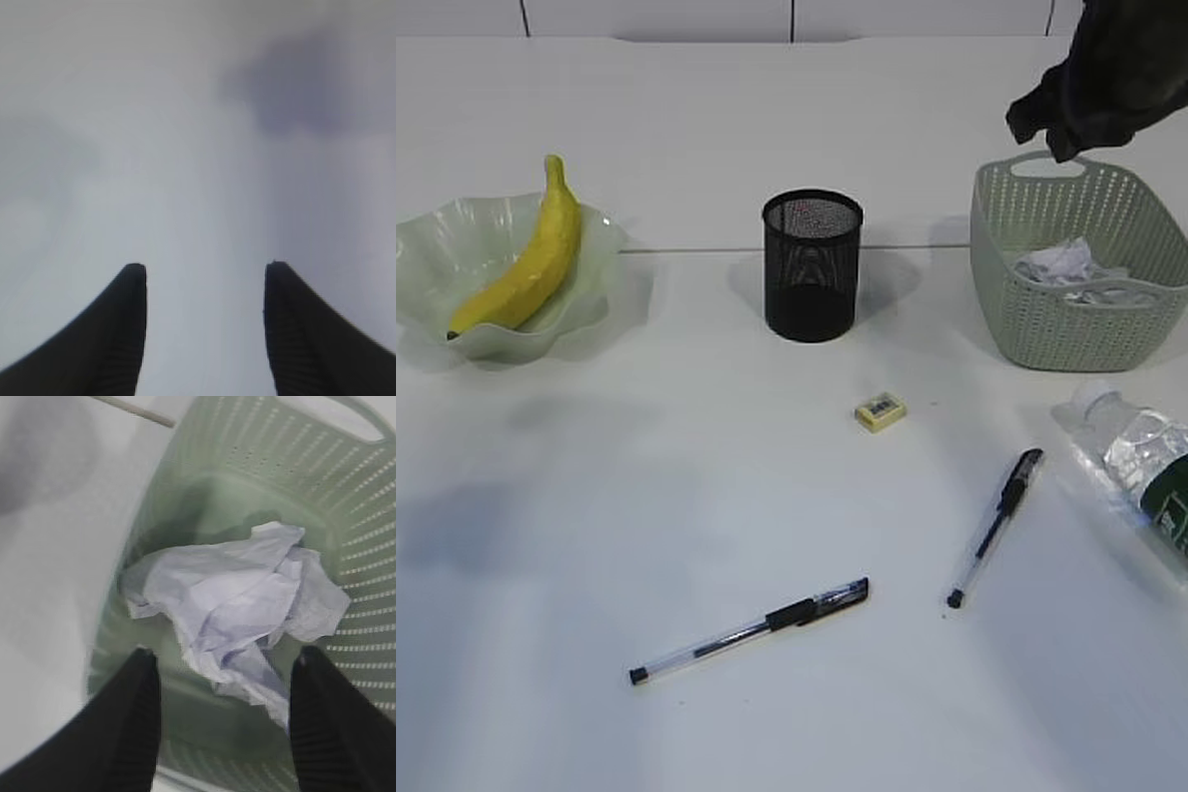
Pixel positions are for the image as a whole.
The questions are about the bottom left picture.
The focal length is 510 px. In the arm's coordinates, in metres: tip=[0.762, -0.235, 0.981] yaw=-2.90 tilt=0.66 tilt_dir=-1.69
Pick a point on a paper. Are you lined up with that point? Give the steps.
Paper: at (237, 601)
Where the gripper would land if lowered vertically: (131, 656)
Gap right in the picture ≈ 0.048 m
Gap up in the picture ≈ 0.028 m
Picture right, in the arm's axes = (cos(yaw), sin(yaw)) = (cos(-2.90), sin(-2.90)) = (-0.971, -0.239)
Picture up, in the arm's axes = (-sin(yaw), cos(yaw)) = (0.239, -0.971)
Move = gap right × picture right + gap up × picture up = 0.048 × (-0.971, -0.239) + 0.028 × (0.239, -0.971) = (-0.040, -0.039) m
Target = tip + move = (0.762, -0.235) + (-0.040, -0.039) = (0.722, -0.274) m
Distance to move = √((-0.040)² + (-0.039)²) = 0.056 m
Lined up (within 0.02 m)? 0.056 ≥ 0.02, so no
